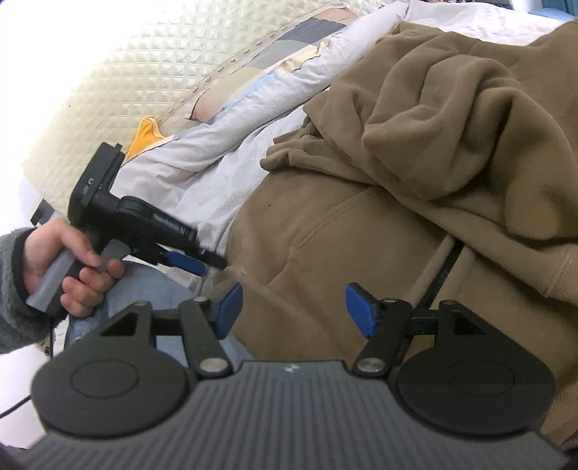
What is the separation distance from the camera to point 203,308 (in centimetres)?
9.2

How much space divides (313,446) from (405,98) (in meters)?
0.25

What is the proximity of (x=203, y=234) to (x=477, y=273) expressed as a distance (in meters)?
0.39

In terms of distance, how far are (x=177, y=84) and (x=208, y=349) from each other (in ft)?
3.26

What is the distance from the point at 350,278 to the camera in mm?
211

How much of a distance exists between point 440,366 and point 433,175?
5.47 inches

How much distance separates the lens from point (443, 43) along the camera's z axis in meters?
0.22

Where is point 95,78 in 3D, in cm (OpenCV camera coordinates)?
(-71.4, -52.4, 64.5)

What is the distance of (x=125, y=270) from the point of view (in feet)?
0.78

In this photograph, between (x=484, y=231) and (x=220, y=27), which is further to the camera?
(x=220, y=27)

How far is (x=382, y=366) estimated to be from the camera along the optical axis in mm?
57

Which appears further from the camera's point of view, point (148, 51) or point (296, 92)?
point (148, 51)

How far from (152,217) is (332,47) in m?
0.59

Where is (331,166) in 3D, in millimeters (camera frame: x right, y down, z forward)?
(40, -69, 304)

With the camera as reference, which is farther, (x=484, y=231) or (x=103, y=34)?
(x=103, y=34)

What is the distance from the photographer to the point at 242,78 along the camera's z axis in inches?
29.18

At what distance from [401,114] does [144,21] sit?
99.6 centimetres

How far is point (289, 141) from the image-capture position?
397mm

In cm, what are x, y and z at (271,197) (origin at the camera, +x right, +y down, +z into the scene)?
(-3.3, -3.7, 35.3)

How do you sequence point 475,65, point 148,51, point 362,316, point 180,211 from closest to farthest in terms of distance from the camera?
point 362,316
point 475,65
point 180,211
point 148,51

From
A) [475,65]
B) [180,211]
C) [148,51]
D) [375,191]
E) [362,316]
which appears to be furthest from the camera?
[148,51]

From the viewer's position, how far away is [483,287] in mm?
140

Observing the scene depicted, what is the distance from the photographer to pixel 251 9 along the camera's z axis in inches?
29.42
